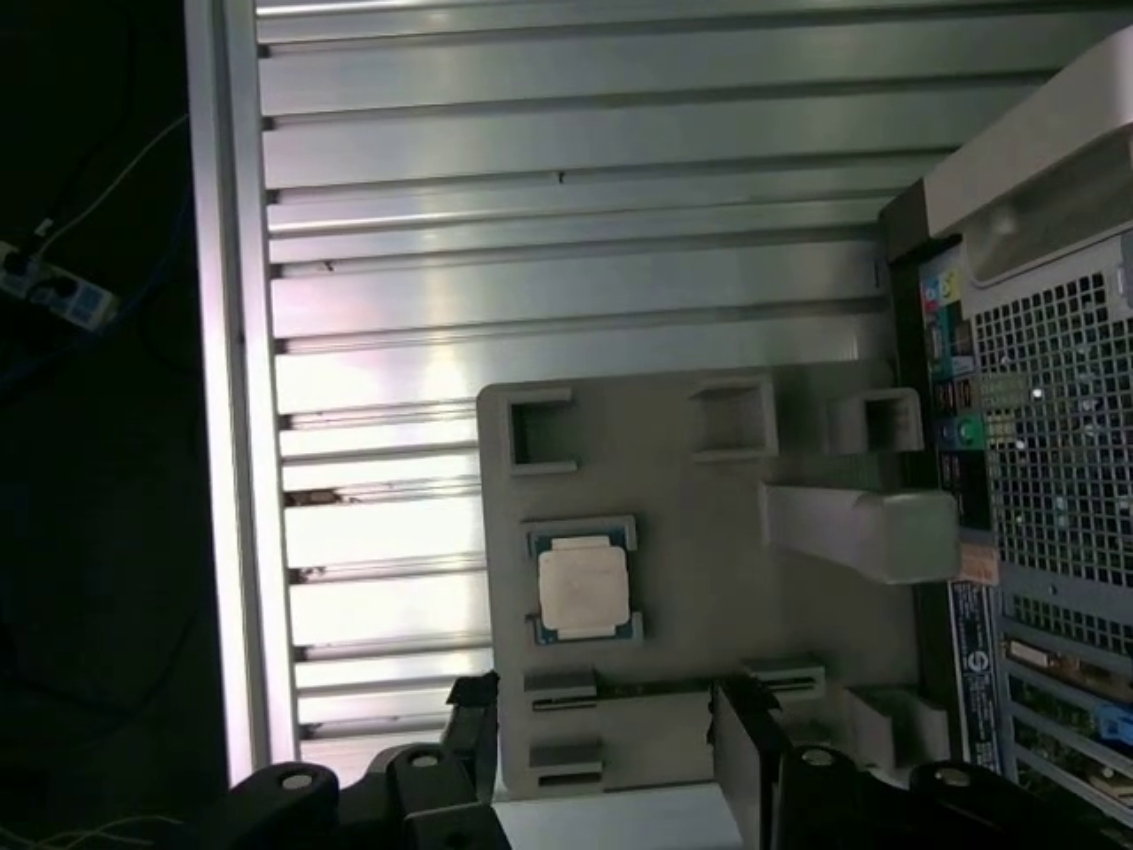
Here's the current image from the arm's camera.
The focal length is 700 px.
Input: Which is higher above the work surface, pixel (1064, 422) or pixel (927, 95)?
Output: Pixel (1064, 422)
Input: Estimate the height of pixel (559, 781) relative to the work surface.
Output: Approximately 2.7 centimetres
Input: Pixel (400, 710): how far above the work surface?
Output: Approximately 0.0 centimetres
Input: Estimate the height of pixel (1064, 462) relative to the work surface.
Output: Approximately 10.4 centimetres
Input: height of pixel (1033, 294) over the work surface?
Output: Approximately 9.7 centimetres
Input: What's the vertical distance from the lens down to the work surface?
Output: Approximately 36.6 centimetres
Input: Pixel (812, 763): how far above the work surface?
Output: Approximately 25.5 centimetres
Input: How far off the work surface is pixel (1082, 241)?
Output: Approximately 12.4 centimetres
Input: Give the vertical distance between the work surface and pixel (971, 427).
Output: Approximately 4.6 centimetres
